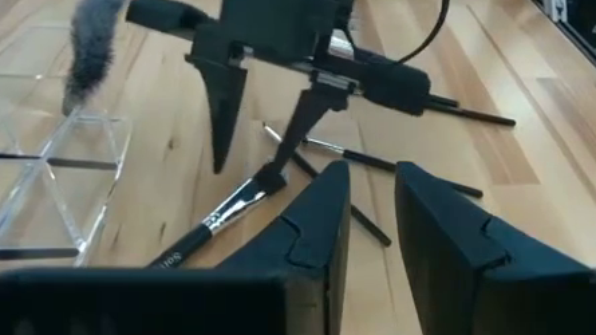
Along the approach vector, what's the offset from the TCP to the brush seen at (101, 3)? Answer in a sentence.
The remaining forward travel before the fingers are even with the brush seen at (101, 3) is 12.5 cm.
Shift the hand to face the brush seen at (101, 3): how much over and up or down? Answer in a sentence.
The planar move that aligns the end effector with the brush seen at (101, 3) is 12.8 cm left and 3.0 cm up.
